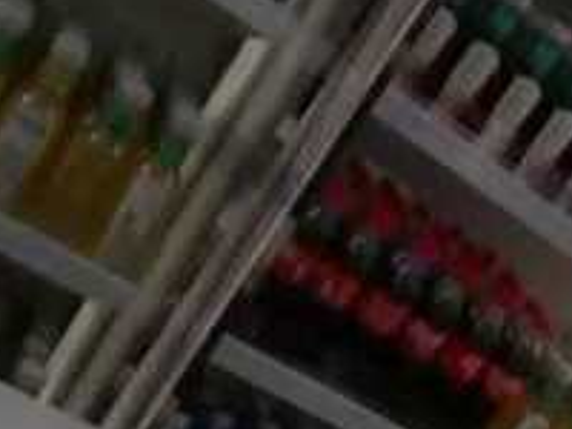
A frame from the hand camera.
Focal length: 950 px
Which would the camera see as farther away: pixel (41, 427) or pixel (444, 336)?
pixel (444, 336)
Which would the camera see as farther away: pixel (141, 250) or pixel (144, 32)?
pixel (144, 32)
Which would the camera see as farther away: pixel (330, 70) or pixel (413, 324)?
pixel (413, 324)
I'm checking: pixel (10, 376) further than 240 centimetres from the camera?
no
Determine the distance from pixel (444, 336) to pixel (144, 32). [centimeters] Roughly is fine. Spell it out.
fifty-nine centimetres
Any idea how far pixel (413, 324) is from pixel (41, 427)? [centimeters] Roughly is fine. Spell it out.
seventy-four centimetres
